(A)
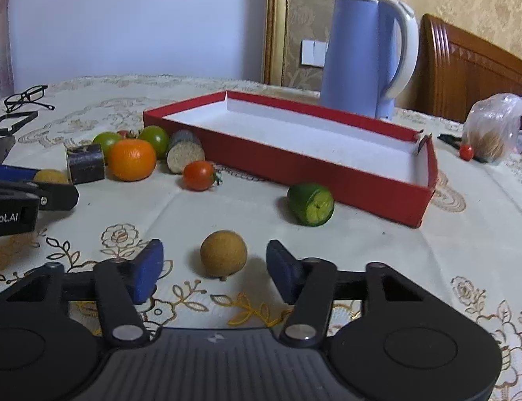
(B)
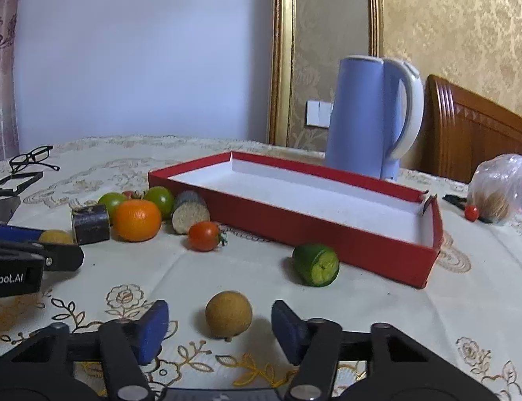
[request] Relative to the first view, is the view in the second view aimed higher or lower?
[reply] higher
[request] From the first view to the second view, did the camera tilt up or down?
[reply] up
